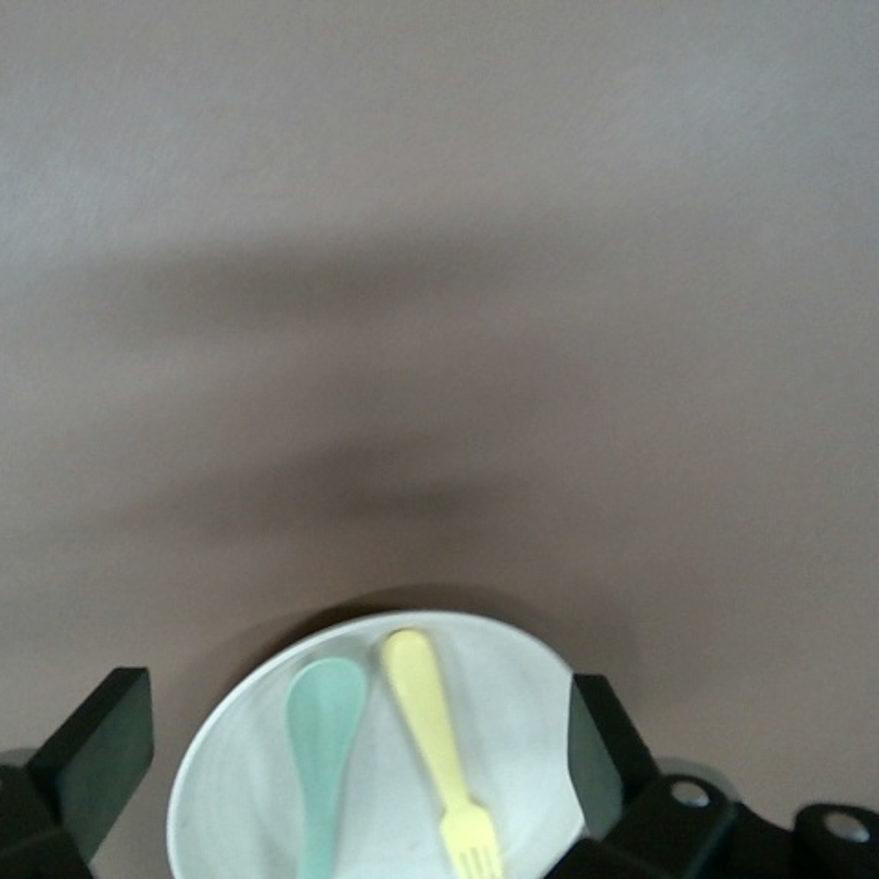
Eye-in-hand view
Looking at the gripper, is the plate @ (237, 806) off to its left or its right?
A) left
B) right
Answer: A)
Looking at the gripper, is the spoon @ (325, 696) off to its left or its right?
A) right
B) left
Answer: B)
Looking at the gripper, is the fork @ (407, 651) off to its left or its right?
A) left
B) right
Answer: B)
Along the gripper's pointing direction, would the plate @ (237, 806) lie beyond a 24 cm advance?
A) Yes
B) No
Answer: B)
Find the gripper-frame vertical offset from the pointing axis to the plate @ (237, 806).
A) 11.6 cm down
B) 11.6 cm up
Answer: A)
